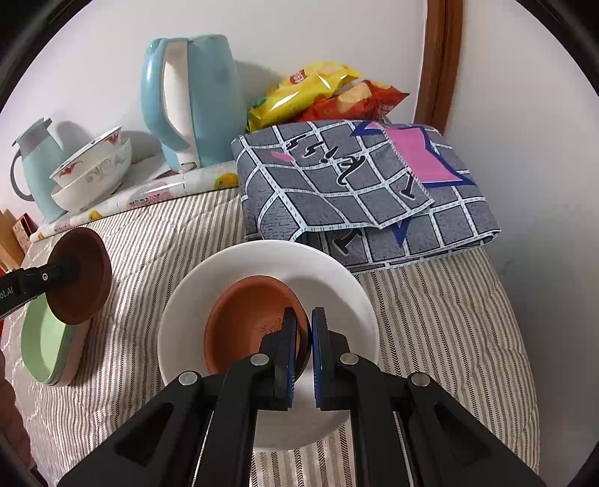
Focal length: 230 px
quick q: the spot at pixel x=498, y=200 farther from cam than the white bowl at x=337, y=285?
Yep
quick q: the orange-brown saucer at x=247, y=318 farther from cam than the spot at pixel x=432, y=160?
Nope
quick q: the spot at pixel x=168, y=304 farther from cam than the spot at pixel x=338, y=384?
Yep
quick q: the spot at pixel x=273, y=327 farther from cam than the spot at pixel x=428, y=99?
Nope
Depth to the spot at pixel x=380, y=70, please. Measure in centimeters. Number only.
32.3
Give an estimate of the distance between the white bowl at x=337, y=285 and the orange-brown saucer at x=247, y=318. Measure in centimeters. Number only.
5.7
